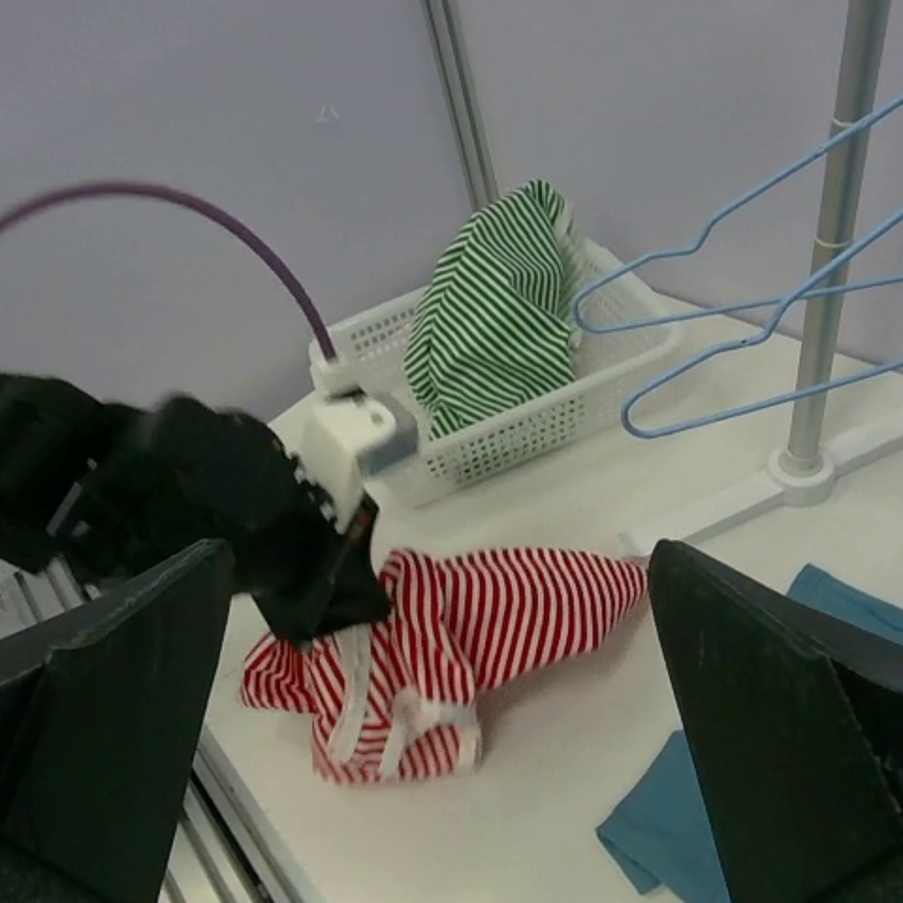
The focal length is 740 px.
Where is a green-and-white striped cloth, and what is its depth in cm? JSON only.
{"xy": [491, 330], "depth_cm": 74.6}
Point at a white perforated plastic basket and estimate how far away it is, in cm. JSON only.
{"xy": [454, 469], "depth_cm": 72.6}
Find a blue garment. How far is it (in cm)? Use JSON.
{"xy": [655, 836], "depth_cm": 49.0}
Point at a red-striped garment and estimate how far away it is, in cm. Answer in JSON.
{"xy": [392, 687], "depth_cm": 50.7}
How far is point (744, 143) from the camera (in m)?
0.701
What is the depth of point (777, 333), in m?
0.811
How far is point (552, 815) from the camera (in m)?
0.523
